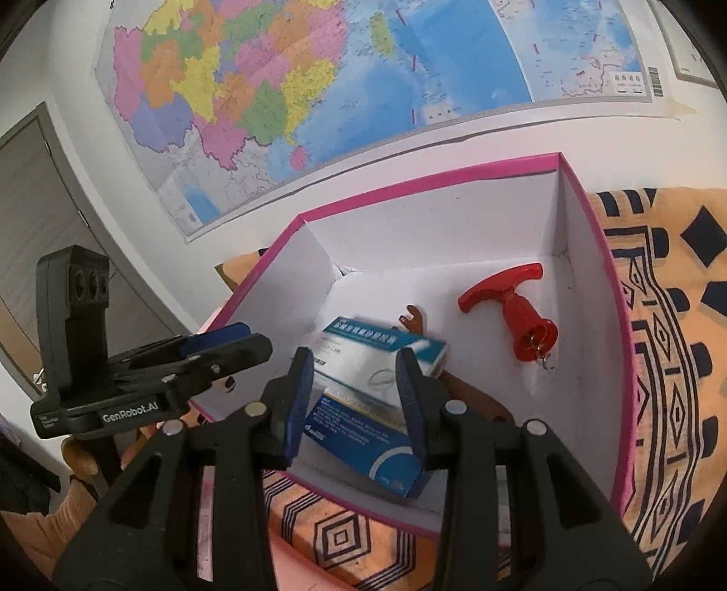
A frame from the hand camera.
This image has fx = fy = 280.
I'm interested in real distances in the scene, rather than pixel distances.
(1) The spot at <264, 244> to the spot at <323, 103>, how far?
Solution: Just about 301 millimetres.
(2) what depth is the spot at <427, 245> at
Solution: Approximately 283 millimetres.
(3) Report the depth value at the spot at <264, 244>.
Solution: Approximately 499 millimetres.
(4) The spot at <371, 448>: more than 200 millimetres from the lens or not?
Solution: no
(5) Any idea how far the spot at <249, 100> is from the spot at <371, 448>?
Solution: That's roughly 393 millimetres.
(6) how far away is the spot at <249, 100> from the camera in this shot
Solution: Around 284 millimetres.
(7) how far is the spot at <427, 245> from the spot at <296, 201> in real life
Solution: Around 205 millimetres.
